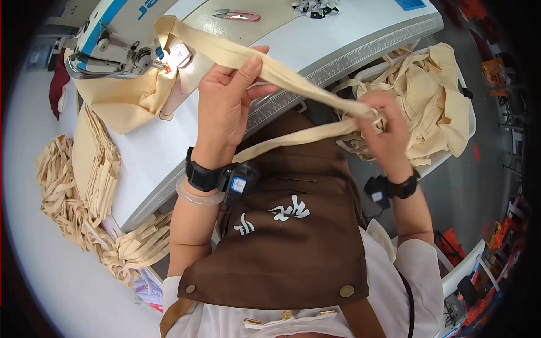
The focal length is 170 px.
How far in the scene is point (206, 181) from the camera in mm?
204

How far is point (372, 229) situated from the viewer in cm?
52.9

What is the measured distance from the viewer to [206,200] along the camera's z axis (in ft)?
0.784

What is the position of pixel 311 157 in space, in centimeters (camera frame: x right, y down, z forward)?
(10.2, -2.2, 41.3)

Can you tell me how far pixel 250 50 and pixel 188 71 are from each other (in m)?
0.204

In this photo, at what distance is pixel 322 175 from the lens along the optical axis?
0.386 metres

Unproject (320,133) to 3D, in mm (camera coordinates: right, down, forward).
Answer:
(75, -49, 244)

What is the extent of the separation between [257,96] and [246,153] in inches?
5.84

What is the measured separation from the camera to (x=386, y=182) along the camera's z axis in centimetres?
23.0

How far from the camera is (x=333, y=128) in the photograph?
23.1cm

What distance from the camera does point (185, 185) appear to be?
0.223 metres

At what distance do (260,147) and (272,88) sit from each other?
147 millimetres

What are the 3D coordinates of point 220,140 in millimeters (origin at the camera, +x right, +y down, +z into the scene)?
(-53, -28, 181)

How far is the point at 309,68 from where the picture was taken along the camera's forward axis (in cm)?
23.7

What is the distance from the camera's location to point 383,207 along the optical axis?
0.251 metres

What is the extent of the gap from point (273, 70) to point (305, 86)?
0.119 feet
